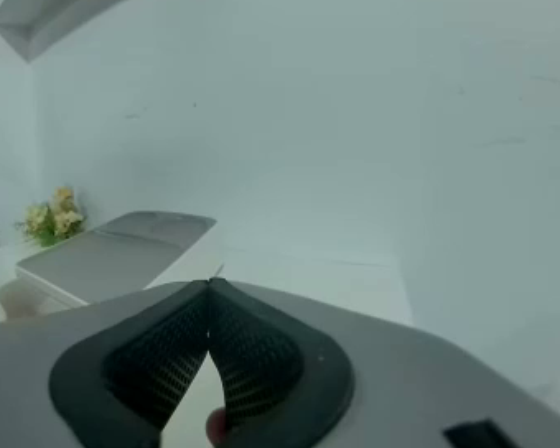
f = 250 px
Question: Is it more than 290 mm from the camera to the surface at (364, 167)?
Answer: yes

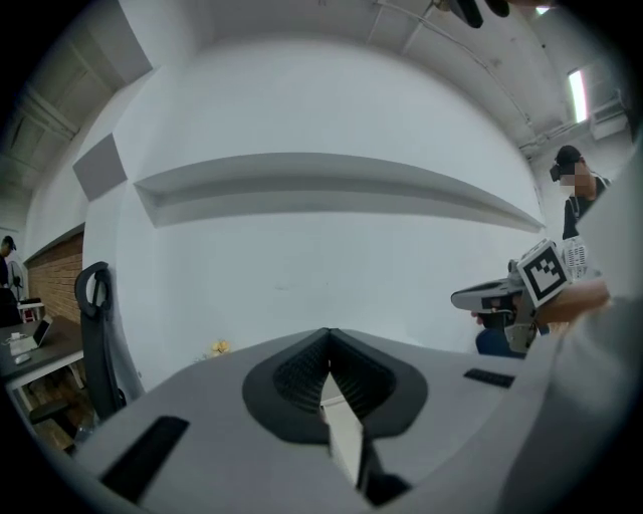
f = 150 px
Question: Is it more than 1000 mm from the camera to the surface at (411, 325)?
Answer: no

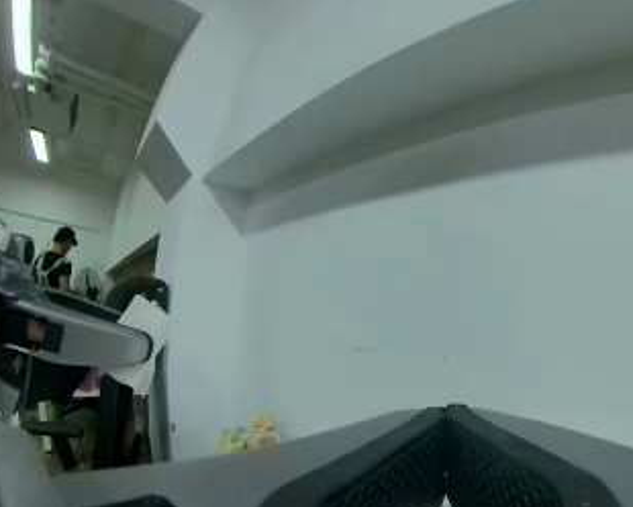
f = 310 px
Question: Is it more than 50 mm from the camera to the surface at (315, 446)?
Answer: yes

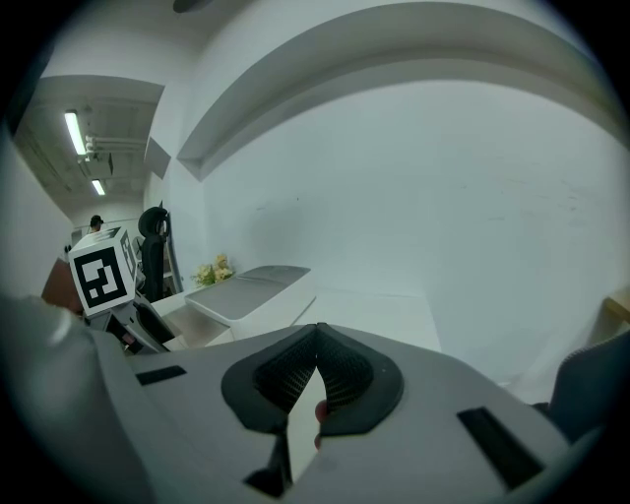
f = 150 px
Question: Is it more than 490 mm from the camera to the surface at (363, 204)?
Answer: no

